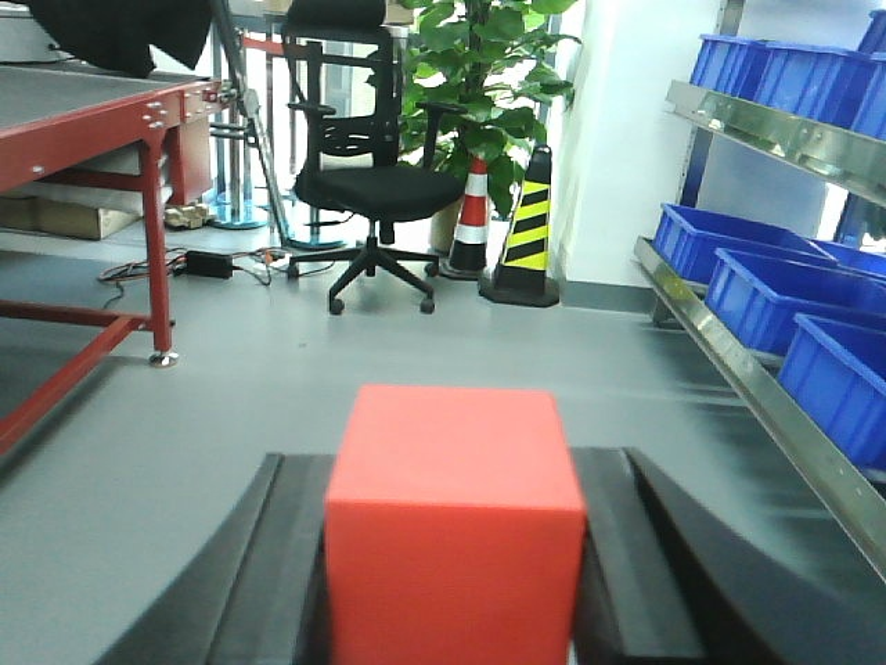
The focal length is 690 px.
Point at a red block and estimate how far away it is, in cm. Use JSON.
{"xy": [457, 504], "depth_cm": 8.5}
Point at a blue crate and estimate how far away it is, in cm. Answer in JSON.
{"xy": [832, 373], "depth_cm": 135.2}
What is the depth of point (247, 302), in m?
2.661
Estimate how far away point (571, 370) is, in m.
2.313
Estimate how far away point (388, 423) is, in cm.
9.7
